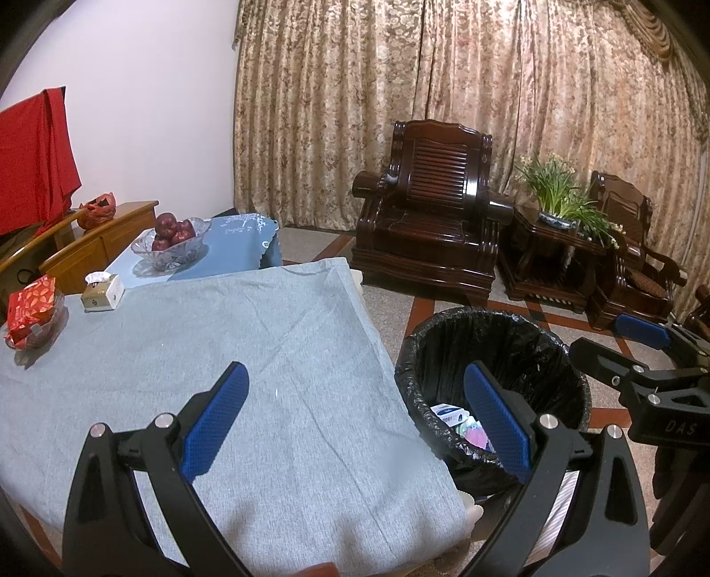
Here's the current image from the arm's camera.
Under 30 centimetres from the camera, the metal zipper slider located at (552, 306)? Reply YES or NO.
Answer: Metal zipper slider not visible.
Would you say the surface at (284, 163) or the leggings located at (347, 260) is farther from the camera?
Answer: Leggings not visible.
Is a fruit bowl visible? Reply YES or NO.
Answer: YES.
